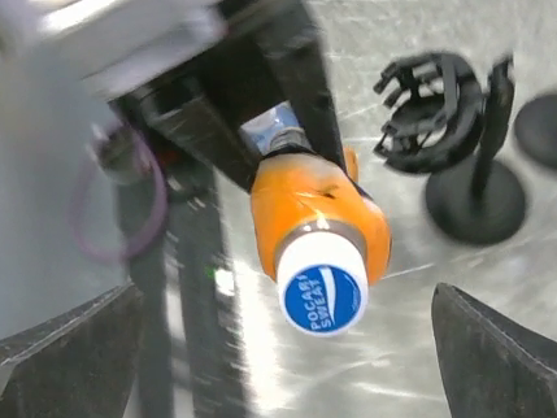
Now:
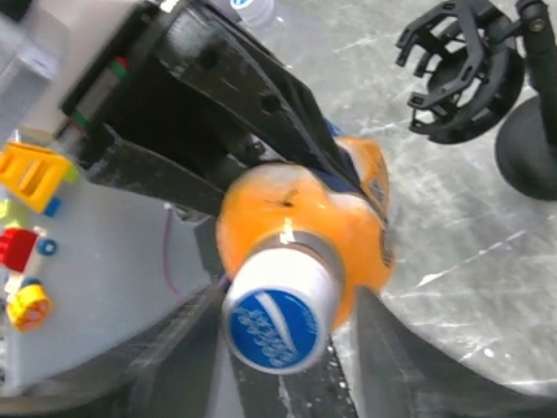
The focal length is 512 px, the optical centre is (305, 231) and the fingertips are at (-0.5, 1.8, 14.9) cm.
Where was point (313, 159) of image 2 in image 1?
[338, 159]
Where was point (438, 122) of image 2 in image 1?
[401, 153]
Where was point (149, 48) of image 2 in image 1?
[250, 27]
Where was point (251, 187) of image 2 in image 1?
[294, 171]
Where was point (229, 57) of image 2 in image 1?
[312, 56]
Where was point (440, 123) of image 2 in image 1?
[403, 155]
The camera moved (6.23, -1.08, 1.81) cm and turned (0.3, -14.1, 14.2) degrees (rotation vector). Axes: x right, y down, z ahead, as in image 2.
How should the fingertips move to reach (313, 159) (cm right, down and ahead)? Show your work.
Match in image 1: (338, 159)
Lens distortion: small
With the camera's turn undone = (338, 159) rotated by (-0.3, 14.1, -14.2) degrees = (448, 136)
Disparity in x = 448 - 313 = 135 px
Pixels from centre = 448 - 305 = 143 px
Depth = (focal length * move right - pixels from centre * move ahead) / disparity = (512 * 6.23 - 143 * 1.81) / 135 = (3189.76 - 258.83) / 135 = 2930.93 / 135 = 21.7 cm
Right of the camera = (x - centre x) * depth / focal length = (313 - 305) * 21.7 / 512 = 0.3 cm
Down from the camera = (y - centre y) * depth / focal length = (159 - 231) * 21.7 / 512 = -3.1 cm
Offset = (right, down, depth) - fingertips = (0.3, -3.1, 21.7) - (-0.5, 1.8, 14.9) = (0.8, -4.9, 6.8) cm
If I closed now, would that point be between the fingertips? no
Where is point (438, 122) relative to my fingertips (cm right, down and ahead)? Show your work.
Match in image 1: (401, 153)
Lens distortion: small
With the camera's turn undone = (401, 153) rotated by (-0.3, 14.1, -14.2) degrees = (515, 111)
Disparity in x = 515 - 438 = 77 px
Pixels from centre = 515 - 305 = 210 px
Depth = (focal length * move right - pixels from centre * move ahead) / disparity = (512 * 6.23 - 210 * 1.81) / 77 = (3189.76 - 380.1) / 77 = 2809.66 / 77 = 36.5 cm
Right of the camera = (x - centre x) * depth / focal length = (438 - 305) * 36.5 / 512 = 9.5 cm
Down from the camera = (y - centre y) * depth / focal length = (122 - 231) * 36.5 / 512 = -7.8 cm
Offset = (right, down, depth) - fingertips = (9.5, -7.8, 36.5) - (-0.5, 1.8, 14.9) = (10.0, -9.6, 21.6) cm
If I closed now, would that point be between the fingertips? no
